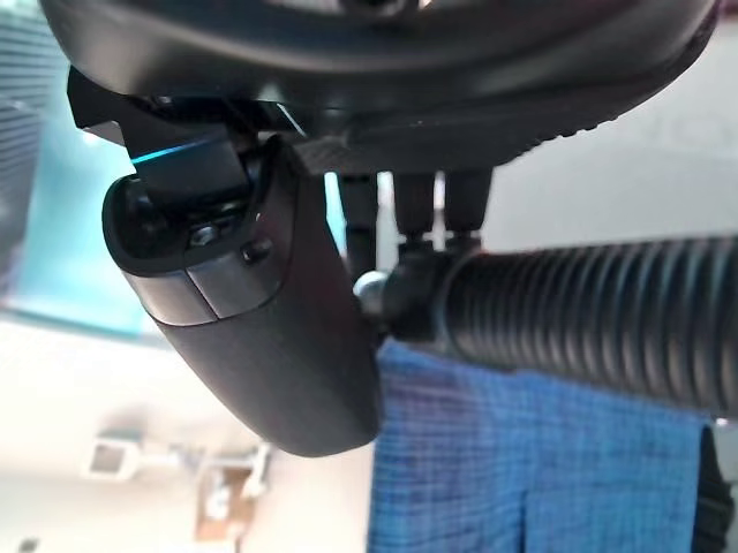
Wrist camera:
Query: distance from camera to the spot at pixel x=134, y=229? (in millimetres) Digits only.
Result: 59
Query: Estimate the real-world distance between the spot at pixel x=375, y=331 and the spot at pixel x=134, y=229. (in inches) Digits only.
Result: 2.2
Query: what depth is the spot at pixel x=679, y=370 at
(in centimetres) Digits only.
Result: 5.1
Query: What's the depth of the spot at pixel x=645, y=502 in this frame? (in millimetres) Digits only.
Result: 320
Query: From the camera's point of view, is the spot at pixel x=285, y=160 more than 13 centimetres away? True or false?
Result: false
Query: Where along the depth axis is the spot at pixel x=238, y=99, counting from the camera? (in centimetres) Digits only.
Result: 5.3
